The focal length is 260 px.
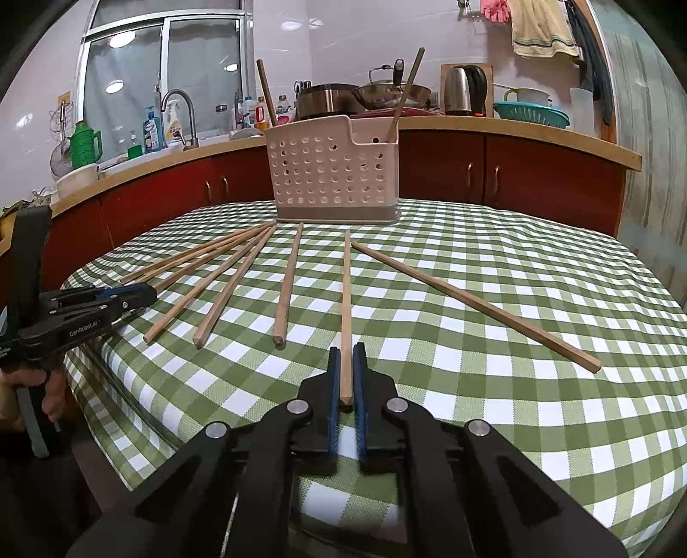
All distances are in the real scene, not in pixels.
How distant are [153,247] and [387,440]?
0.476 m

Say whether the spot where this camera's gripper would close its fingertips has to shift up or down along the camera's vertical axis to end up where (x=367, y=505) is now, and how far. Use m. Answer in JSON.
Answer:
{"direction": "down", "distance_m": 0.038}

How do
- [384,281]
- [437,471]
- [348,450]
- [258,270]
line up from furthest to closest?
1. [258,270]
2. [384,281]
3. [348,450]
4. [437,471]

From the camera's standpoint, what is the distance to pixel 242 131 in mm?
926

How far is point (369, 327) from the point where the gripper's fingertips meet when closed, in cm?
3.2

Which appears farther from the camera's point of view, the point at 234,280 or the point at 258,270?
the point at 258,270

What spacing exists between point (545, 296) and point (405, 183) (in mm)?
632

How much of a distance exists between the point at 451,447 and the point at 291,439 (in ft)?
0.157

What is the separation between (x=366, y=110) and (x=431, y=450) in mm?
1151

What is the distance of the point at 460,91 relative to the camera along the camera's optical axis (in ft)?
2.012

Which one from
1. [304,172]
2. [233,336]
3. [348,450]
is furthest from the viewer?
[304,172]

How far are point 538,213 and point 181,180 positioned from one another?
1.008 meters

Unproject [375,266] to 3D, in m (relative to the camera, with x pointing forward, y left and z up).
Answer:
(0.228, -0.027, 0.020)

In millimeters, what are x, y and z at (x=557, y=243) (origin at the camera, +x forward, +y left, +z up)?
(260, -280, 61)

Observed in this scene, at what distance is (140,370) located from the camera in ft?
0.412

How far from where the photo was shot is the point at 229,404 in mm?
110

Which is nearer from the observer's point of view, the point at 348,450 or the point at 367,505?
the point at 367,505

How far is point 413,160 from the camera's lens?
2.161 ft

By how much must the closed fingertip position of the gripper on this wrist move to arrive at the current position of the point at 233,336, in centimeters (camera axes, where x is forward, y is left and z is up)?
(2.7, 7.3, 0.7)

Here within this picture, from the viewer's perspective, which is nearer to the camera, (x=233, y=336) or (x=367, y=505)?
(x=367, y=505)

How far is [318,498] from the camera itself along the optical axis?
72 mm

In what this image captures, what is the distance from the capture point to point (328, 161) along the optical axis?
30.7cm

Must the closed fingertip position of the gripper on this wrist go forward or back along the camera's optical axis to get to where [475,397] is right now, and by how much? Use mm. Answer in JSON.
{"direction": "back", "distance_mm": 25}

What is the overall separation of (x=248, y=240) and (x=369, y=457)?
0.309 metres

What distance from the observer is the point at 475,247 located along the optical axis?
0.820ft

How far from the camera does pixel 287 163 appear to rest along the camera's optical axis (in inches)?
12.97

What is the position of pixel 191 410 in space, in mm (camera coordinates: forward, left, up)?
(104, 76, -60)
